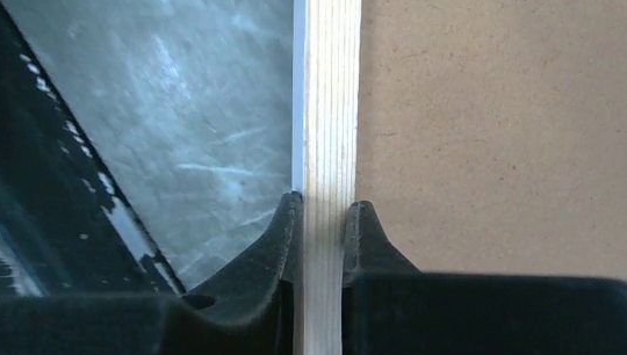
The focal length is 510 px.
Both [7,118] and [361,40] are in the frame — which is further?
[7,118]

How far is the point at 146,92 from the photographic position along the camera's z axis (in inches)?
9.56

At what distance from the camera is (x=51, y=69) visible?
0.797ft

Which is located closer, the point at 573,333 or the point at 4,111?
the point at 573,333

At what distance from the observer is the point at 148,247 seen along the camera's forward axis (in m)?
0.265

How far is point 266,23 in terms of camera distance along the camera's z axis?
0.754 feet

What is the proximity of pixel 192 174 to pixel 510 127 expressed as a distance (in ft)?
0.510

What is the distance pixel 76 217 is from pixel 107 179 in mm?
26

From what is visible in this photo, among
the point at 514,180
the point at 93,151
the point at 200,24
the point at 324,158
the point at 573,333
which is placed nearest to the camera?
the point at 573,333

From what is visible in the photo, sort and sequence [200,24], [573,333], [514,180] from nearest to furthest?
[573,333] < [514,180] < [200,24]

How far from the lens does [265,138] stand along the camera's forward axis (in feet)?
0.805

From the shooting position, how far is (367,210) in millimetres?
127

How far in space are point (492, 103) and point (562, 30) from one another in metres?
0.033

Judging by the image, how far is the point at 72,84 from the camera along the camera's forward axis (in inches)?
9.62

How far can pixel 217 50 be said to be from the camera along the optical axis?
0.771 ft

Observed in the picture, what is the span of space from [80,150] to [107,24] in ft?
0.203

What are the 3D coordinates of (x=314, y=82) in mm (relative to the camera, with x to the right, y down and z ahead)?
(0, -25, 133)

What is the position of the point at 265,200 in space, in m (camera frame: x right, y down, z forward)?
(-0.023, 0.011, 0.254)

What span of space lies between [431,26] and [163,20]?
138mm

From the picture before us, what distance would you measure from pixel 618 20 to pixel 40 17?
24.1cm

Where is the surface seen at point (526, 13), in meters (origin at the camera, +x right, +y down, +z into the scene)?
(0.067, -0.051, 0.150)

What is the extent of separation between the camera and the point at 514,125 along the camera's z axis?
0.160m

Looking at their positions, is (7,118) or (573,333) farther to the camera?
(7,118)
